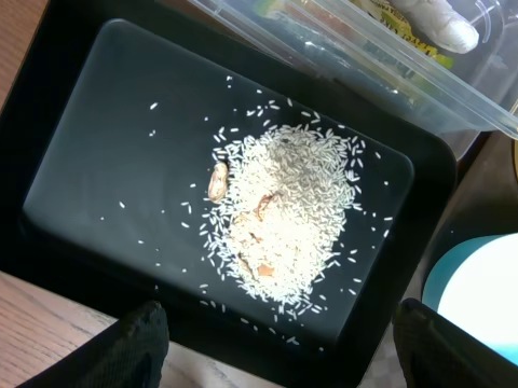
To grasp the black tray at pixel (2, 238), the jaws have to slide left.
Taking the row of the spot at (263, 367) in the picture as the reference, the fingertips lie above it.
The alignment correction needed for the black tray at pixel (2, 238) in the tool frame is 18.3cm to the left and 5.6cm down.
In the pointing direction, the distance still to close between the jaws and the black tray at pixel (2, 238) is 12.3cm.
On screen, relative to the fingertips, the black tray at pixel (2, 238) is higher.
